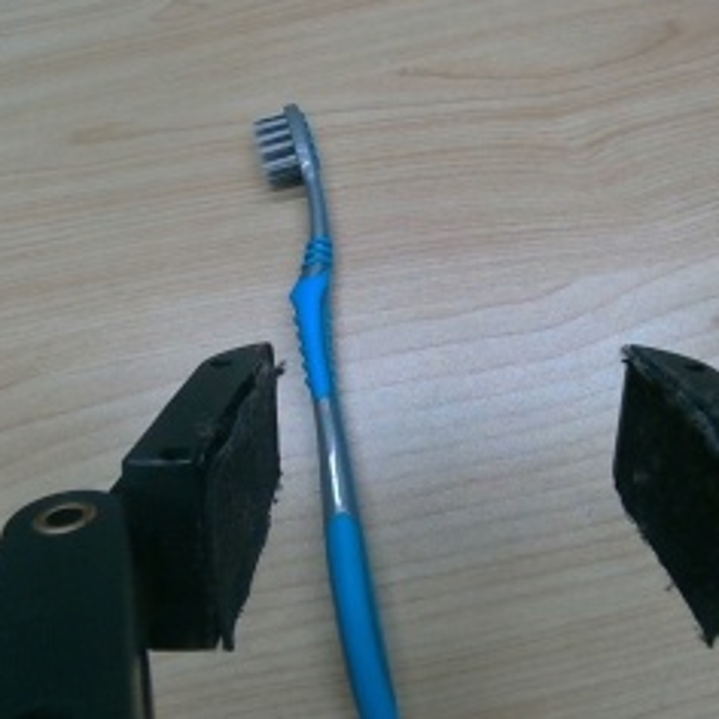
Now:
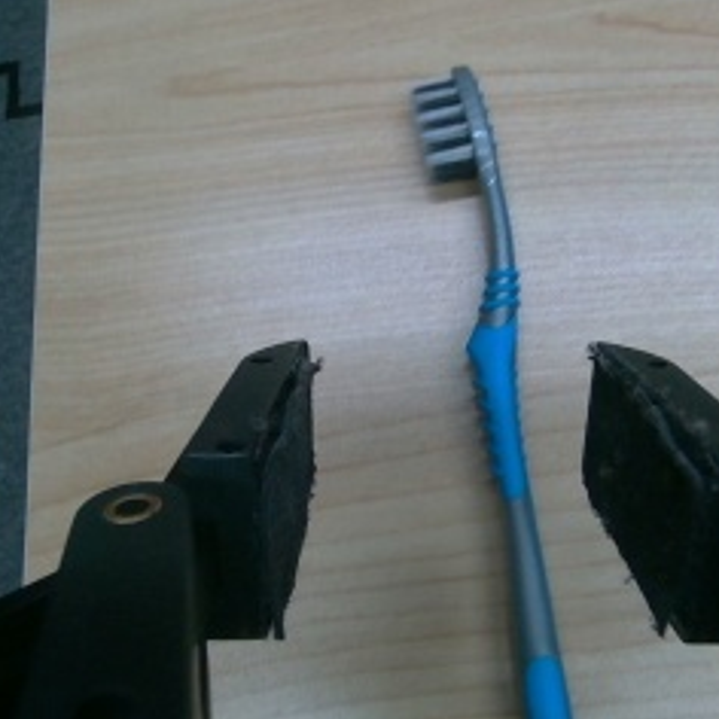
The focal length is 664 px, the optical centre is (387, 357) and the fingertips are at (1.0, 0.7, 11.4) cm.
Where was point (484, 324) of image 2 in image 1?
[303, 278]
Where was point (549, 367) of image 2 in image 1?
[361, 312]
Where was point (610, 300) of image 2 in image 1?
[410, 262]
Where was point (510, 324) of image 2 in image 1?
[322, 275]
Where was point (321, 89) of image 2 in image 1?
[190, 132]
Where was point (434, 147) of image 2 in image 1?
[267, 158]
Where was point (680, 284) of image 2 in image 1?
[464, 245]
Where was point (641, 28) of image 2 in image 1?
[432, 77]
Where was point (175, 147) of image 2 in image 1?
[74, 179]
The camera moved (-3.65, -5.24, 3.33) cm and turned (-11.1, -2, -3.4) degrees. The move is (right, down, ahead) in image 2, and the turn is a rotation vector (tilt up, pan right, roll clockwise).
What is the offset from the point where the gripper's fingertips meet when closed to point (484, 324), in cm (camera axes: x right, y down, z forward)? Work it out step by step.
Same point in image 1: (303, 278)
Lens distortion: small
Without the rotation = (303, 278) rotated by (11.1, 2, 3.4) degrees = (332, 139)
Disparity in y = 139 - 324 = -185 px
Pixels from centre = 139 - 357 = -218 px
Depth = (focal length * move down - pixels from centre * move ahead) / disparity = (664 * (-5.24) - (-218) * 3.33) / (-185) = (-3479.36 - (-725.94)) / (-185) = -2753.42 / (-185) = 14.9 cm
Right of the camera = (x - centre x) * depth / focal length = (484 - 387) * 14.9 / 664 = 2.2 cm
Down from the camera = (y - centre y) * depth / focal length = (324 - 357) * 14.9 / 664 = -0.7 cm
From the fingertips = (right, down, depth) - fingertips = (2.2, -0.7, 14.9) - (1.0, 0.7, 11.4) = (1.2, -1.4, 3.5) cm
Is that point where the fingertips would close? no
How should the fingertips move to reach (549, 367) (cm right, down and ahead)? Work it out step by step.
Same point in image 1: (361, 312)
Lens distortion: small
Without the rotation = (361, 312) rotated by (11.1, 2, 3.4) degrees = (390, 179)
Disparity in y = 179 - 367 = -188 px
Pixels from centre = 179 - 357 = -178 px
Depth = (focal length * move down - pixels from centre * move ahead) / disparity = (664 * (-5.24) - (-178) * 3.33) / (-188) = (-3479.36 - (-592.74)) / (-188) = -2886.62 / (-188) = 15.4 cm
Right of the camera = (x - centre x) * depth / focal length = (549 - 387) * 15.4 / 664 = 3.8 cm
Down from the camera = (y - centre y) * depth / focal length = (367 - 357) * 15.4 / 664 = 0.2 cm
From the fingertips = (right, down, depth) - fingertips = (3.8, 0.2, 15.4) - (1.0, 0.7, 11.4) = (2.8, -0.5, 4.0) cm
Is that point where the fingertips would close? no
